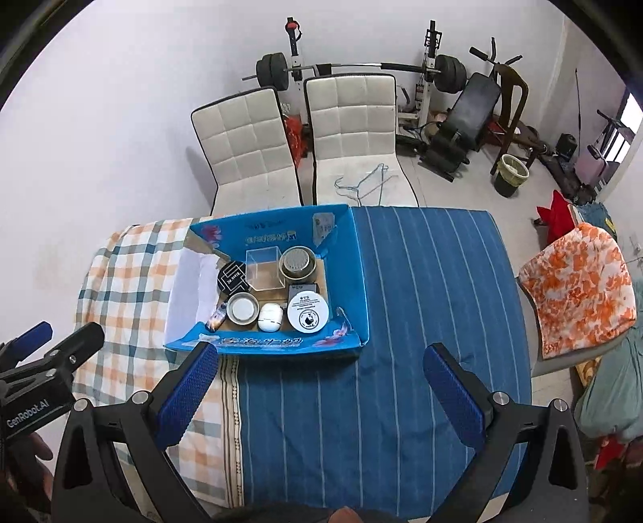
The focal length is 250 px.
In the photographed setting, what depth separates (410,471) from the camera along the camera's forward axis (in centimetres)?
33.3

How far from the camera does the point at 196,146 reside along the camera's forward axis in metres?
1.182

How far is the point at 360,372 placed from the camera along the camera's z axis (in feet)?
1.402

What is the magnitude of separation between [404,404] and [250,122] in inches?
45.27

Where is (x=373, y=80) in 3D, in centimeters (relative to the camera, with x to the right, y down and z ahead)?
(23.0, -82.4, 79.2)

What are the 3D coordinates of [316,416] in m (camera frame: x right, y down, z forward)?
(-0.005, 0.255, 0.401)

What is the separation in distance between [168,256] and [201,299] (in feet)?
0.684

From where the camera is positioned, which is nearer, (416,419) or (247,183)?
(416,419)

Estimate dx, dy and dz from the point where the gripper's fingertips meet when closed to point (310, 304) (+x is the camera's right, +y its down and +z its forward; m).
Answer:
(-0.015, 0.010, 0.277)

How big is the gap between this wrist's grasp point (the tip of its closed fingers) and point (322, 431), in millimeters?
356

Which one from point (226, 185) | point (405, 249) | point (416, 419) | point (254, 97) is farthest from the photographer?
point (226, 185)

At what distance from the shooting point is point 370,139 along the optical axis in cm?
104.5

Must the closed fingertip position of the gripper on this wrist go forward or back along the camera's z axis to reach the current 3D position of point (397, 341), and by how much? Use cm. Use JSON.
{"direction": "forward", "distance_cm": 31.4}

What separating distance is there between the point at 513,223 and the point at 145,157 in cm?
229.0

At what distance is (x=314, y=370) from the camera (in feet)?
1.431

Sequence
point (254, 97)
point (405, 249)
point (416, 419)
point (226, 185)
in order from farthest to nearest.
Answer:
point (226, 185) → point (254, 97) → point (405, 249) → point (416, 419)

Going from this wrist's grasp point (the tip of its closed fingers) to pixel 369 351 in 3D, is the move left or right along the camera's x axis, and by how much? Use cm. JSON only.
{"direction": "right", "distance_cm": 9.1}

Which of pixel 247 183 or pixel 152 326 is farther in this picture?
pixel 247 183

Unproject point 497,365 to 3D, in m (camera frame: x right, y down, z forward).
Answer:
(0.369, 0.186, 0.395)

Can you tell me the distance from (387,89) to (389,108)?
97 millimetres

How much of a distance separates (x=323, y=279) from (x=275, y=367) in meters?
0.197

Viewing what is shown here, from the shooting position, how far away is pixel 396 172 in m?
1.082

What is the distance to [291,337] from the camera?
17.04 inches

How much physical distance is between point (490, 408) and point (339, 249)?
41.0cm

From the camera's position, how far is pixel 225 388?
0.432 metres

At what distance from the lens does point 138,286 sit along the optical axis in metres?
0.564

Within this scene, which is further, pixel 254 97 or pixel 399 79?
pixel 399 79
